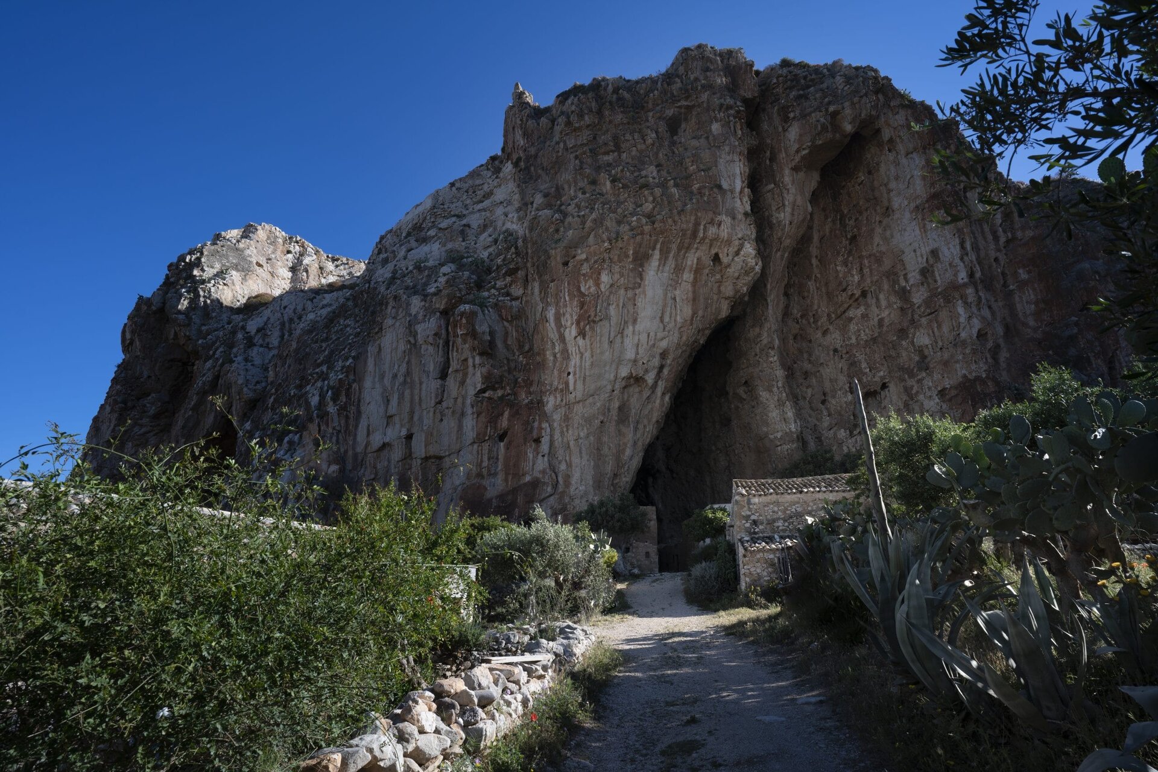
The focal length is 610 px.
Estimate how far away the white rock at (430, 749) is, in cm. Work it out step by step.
Opposite edges: (439, 734), (418, 764)
Real size ≈ 25.7 cm
Size in the image = √((439 - 418)² + (764 - 734)²) = 37 px
Depth = focal length · real size / size in the image = 610 · 25.7 / 37 = 423.7 cm
